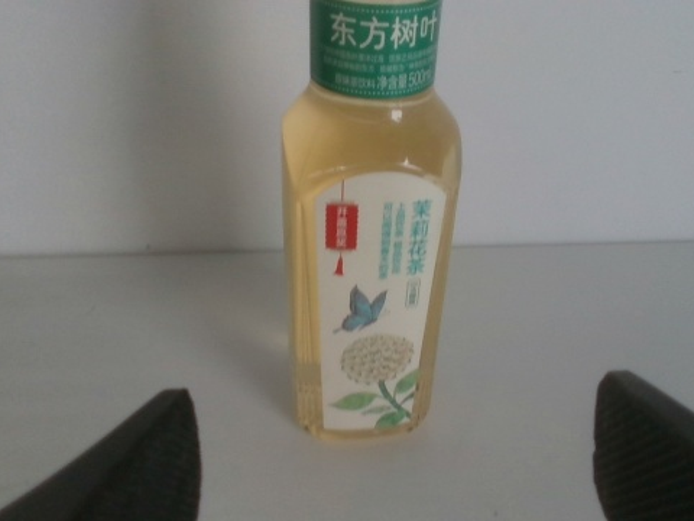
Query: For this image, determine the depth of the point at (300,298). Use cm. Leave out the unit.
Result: 25.4
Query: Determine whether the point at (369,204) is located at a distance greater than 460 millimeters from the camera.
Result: no
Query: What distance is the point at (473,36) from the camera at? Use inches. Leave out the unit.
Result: 13.3
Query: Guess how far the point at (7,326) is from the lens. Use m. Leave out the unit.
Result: 0.343
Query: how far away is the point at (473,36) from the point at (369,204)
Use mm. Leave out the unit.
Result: 161
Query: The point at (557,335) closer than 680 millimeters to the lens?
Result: yes
